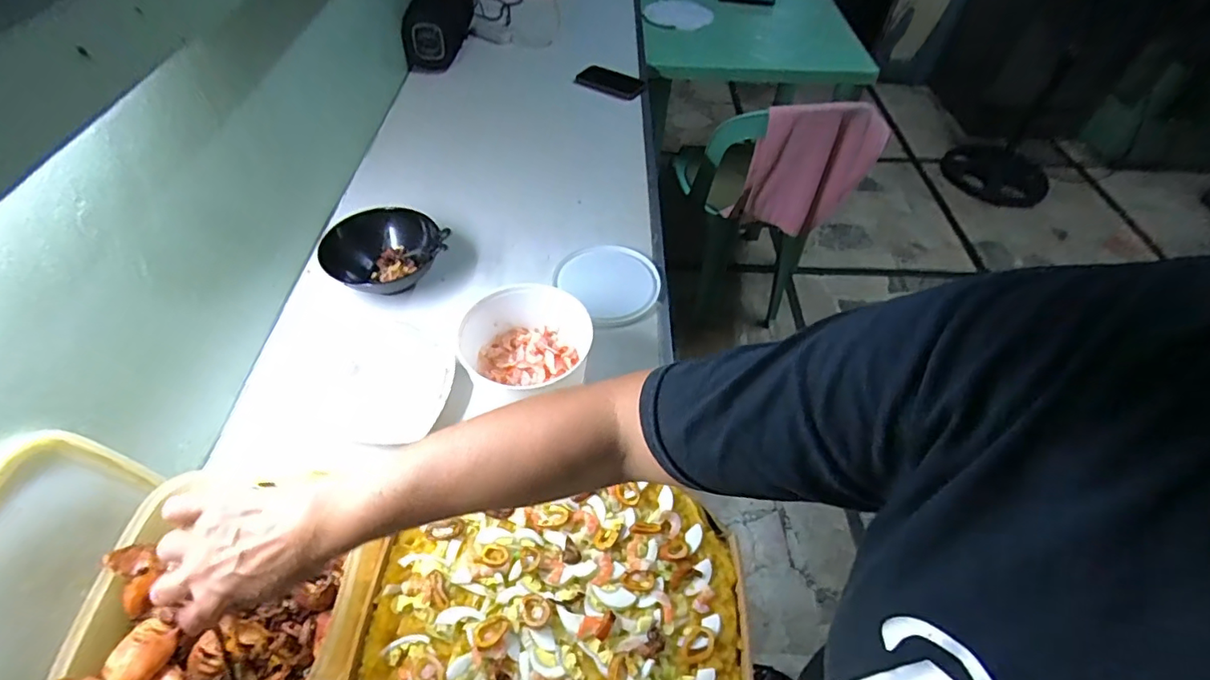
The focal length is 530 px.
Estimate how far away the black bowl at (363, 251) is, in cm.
78.6
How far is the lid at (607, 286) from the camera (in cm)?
83.3
